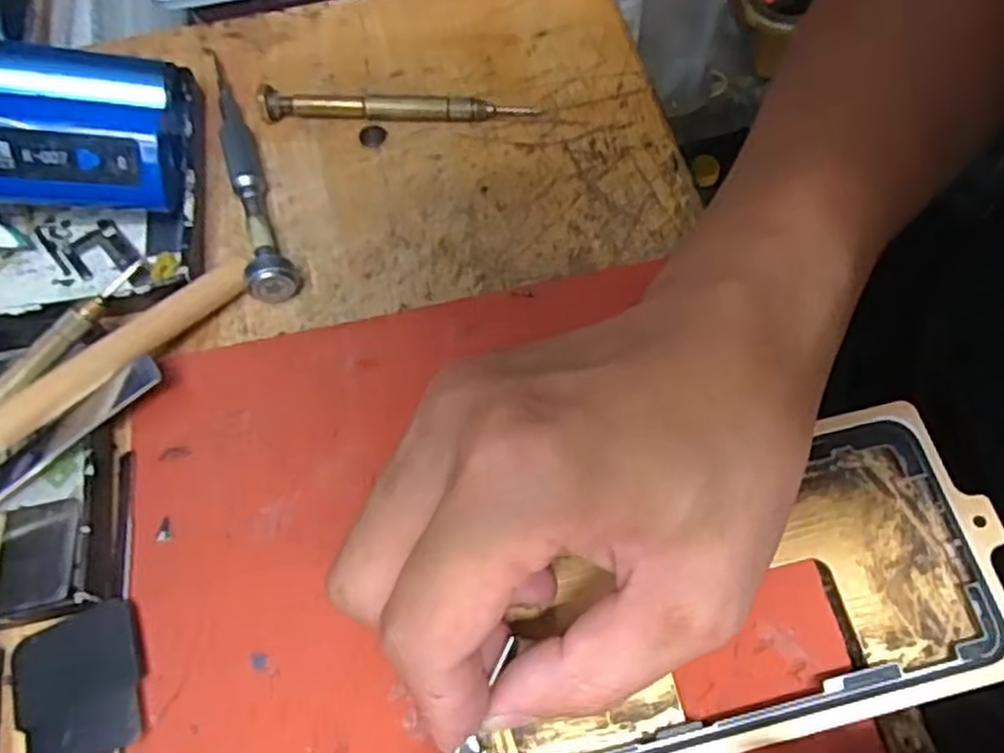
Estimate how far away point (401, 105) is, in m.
0.291
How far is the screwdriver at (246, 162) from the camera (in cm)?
28.2
